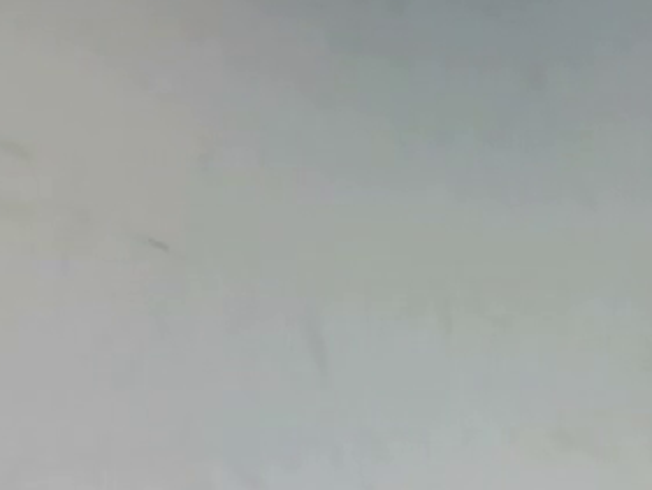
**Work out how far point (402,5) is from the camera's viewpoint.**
Along the camera's viewing axis, point (402,5) is 211 millimeters out.

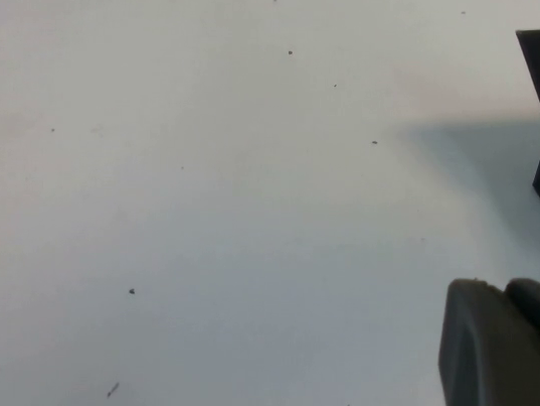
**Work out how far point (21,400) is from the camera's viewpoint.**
Along the camera's viewing axis, point (21,400) is 258 millimeters out.

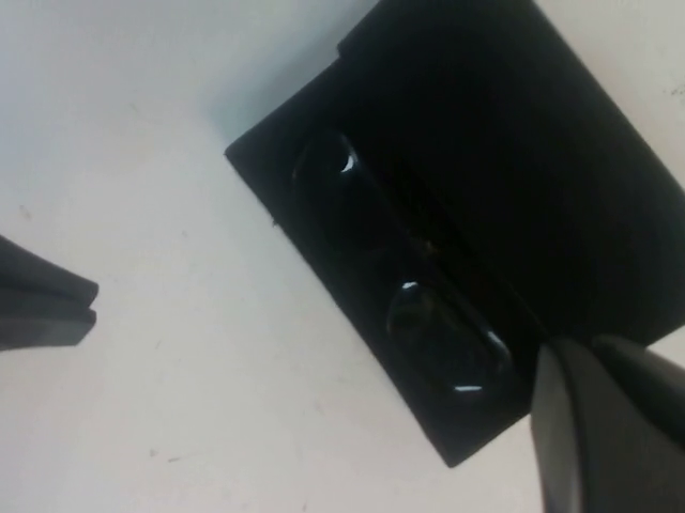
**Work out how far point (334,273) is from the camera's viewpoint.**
Along the camera's viewing axis, point (334,273) is 284 millimeters out.

